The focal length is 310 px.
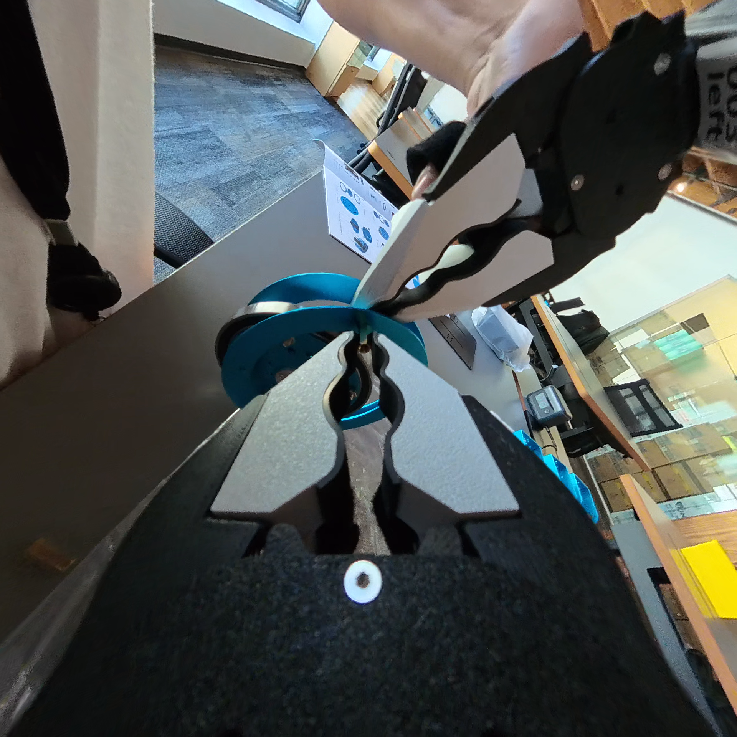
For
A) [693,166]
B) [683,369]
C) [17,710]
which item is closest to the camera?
[17,710]

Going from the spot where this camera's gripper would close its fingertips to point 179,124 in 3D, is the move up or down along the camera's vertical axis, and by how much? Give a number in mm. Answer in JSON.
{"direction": "up", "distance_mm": 1242}

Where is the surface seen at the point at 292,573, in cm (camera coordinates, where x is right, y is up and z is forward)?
(-1.2, -3.4, 5.1)

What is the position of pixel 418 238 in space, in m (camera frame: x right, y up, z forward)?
(0.022, 0.057, 0.135)

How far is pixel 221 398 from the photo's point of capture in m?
0.201

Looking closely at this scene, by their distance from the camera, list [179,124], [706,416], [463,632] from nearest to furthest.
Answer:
[463,632], [179,124], [706,416]

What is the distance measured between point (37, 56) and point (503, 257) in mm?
187

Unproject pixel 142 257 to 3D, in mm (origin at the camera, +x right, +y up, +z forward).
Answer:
(-164, 80, 225)

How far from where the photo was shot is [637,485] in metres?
1.116

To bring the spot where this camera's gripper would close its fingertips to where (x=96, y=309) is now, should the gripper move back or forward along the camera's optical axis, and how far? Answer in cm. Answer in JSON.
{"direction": "forward", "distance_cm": 2.6}

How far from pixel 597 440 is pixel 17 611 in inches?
95.99

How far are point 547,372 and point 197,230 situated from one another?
1805mm

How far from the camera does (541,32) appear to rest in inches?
6.09

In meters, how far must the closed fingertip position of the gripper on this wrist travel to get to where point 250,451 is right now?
0.088

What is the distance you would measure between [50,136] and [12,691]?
0.194 metres

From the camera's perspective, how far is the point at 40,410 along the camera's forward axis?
0.456ft

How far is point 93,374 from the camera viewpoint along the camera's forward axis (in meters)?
0.159

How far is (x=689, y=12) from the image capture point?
9.494ft

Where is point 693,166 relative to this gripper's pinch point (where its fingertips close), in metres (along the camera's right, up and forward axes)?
(4.963, 3.071, 4.570)

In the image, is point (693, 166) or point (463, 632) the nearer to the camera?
point (463, 632)

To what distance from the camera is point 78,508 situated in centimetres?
13.2

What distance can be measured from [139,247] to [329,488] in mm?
246

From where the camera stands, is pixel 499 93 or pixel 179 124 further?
pixel 179 124

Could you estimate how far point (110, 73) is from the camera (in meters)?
0.156

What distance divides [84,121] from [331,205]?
365mm

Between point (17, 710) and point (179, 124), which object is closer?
point (17, 710)

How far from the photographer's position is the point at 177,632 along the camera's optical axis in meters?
0.044
